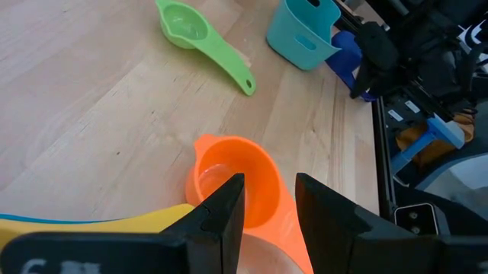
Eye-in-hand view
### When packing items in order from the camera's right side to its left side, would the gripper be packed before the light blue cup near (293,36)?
No

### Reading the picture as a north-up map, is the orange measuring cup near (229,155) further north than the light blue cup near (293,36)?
No

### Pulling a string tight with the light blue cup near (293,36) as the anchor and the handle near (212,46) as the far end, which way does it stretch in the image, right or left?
Left

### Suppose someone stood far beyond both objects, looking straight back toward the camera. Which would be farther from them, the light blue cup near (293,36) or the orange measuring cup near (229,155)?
The orange measuring cup

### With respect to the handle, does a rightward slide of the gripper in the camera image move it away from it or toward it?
Away from it

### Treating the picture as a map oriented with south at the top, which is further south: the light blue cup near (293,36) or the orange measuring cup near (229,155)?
The light blue cup

